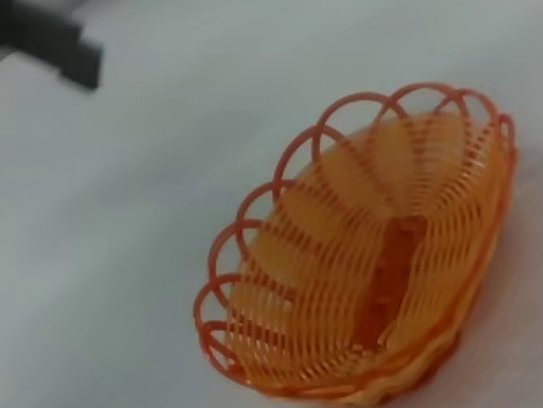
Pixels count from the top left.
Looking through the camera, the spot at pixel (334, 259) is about 480 millimeters away.
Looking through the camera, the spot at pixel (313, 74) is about 632 millimeters away.
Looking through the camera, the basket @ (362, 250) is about 479 millimeters away.
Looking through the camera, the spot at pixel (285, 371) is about 431 millimeters away.
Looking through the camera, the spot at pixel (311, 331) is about 451 millimeters away.
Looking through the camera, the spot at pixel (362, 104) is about 583 millimeters away.
